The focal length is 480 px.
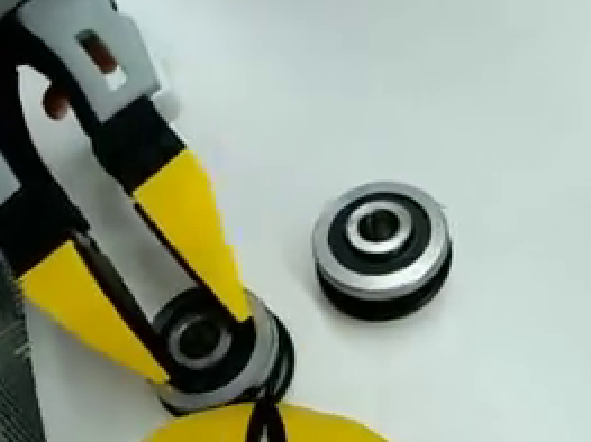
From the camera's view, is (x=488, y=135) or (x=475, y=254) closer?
(x=475, y=254)

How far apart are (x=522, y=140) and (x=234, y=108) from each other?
138 millimetres

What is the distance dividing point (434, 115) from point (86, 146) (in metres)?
0.19

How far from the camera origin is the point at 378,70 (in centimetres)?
22.3

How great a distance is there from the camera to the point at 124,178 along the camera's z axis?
0.404 ft

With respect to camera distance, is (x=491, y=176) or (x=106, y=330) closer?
(x=106, y=330)

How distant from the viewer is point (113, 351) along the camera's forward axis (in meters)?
0.12

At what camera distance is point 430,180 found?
6.74 inches

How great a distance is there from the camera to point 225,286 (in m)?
0.13

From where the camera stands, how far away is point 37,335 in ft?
0.57

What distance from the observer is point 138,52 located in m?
0.13

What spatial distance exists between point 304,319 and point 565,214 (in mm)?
95

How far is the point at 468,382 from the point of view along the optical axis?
4.82 inches

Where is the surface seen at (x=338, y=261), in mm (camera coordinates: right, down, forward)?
(12, 12, 138)

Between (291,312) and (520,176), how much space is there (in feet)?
0.31

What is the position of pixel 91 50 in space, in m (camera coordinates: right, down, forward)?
(-0.065, -0.053, 0.134)

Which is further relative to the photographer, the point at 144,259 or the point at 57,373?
the point at 144,259
